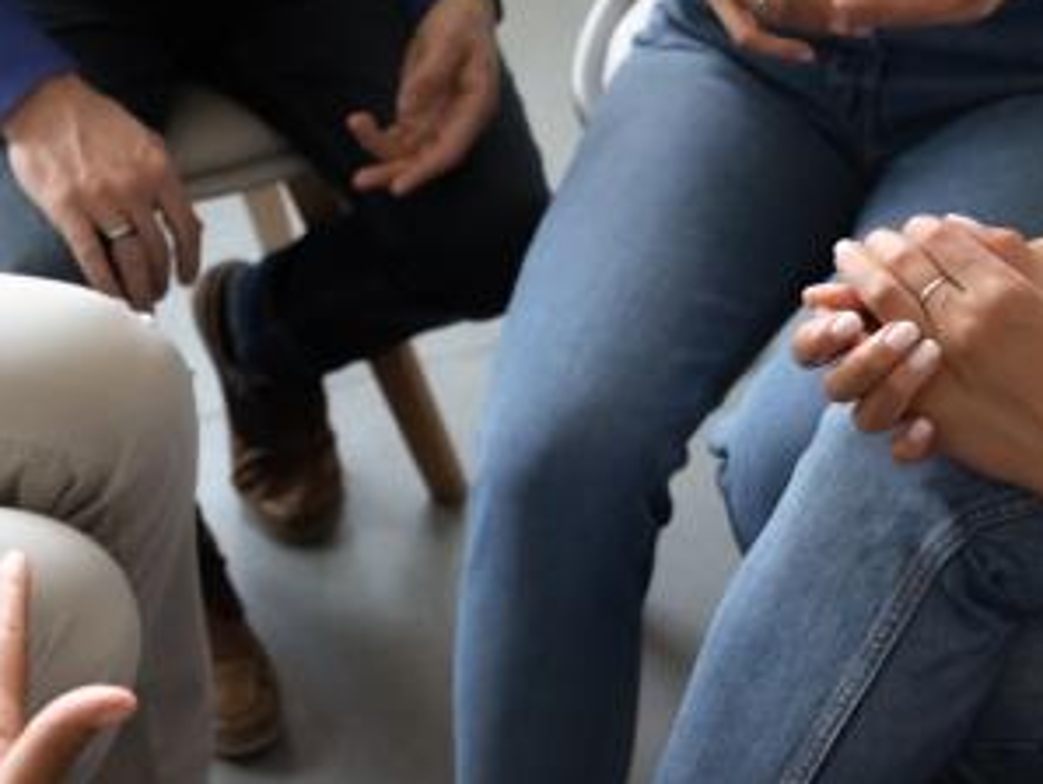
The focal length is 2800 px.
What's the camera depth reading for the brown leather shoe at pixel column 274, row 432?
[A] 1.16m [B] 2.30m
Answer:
[B] 2.30m
